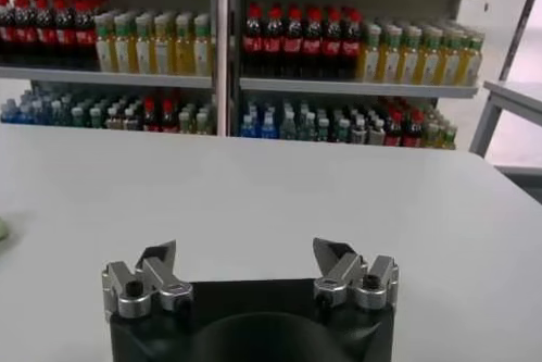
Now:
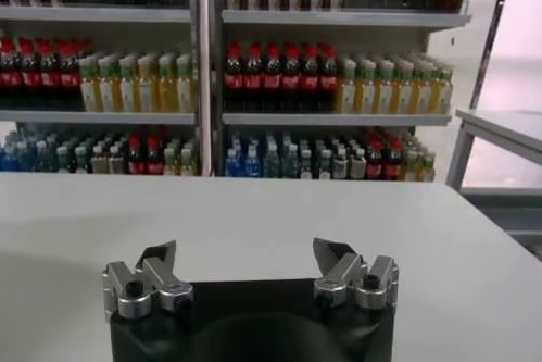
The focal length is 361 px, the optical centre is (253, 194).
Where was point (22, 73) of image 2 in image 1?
[36, 29]
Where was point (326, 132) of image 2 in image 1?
[345, 101]
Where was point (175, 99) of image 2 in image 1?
[191, 61]
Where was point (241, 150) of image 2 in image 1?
[257, 117]
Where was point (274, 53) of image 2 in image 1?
[295, 16]
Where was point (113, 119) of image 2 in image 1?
[128, 80]
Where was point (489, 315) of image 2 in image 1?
[518, 281]
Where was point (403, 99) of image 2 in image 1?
[428, 68]
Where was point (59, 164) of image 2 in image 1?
[74, 125]
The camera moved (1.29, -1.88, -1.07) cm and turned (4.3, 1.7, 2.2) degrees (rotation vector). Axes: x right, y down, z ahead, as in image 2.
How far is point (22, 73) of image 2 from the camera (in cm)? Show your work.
Match in image 1: (36, 29)
Lens distortion: small
Corrected for the turn = (36, 29) rotated by (-4.3, -1.7, -2.2) degrees = (22, 66)
Disparity in y = 66 - 73 = -7 px, too small to triangulate
Depth by eye ≈ 132.9 cm
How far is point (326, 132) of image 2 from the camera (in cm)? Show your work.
Match in image 1: (345, 101)
Lens distortion: small
Corrected for the turn = (345, 101) rotated by (-4.3, -1.7, -2.2) degrees = (329, 127)
Disparity in y = 127 - 132 = -5 px, too small to triangulate
Depth by eye ≈ 163.6 cm
